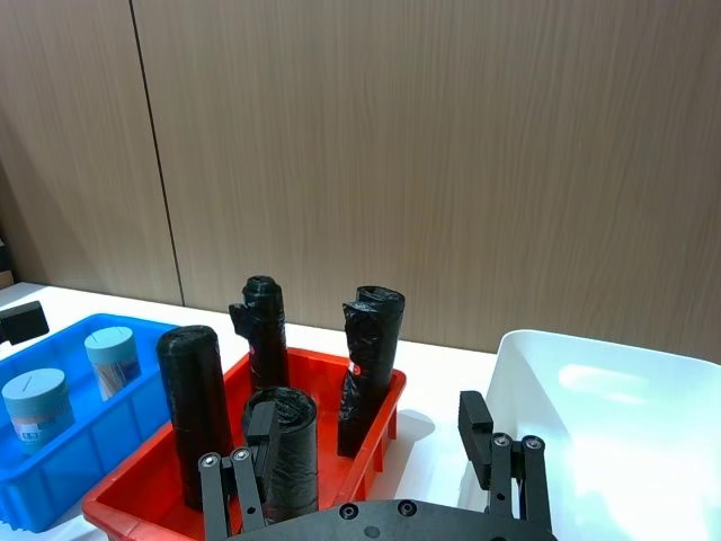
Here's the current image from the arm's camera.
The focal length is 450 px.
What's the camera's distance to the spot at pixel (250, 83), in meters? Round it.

0.58 meters.

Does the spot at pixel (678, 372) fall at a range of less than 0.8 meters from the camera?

Yes.

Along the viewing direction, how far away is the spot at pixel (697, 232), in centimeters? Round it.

49 centimeters.

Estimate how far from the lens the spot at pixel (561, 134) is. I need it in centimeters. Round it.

50 centimeters.

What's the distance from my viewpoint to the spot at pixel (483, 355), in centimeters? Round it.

61 centimeters.

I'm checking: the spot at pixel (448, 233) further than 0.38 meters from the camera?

Yes.

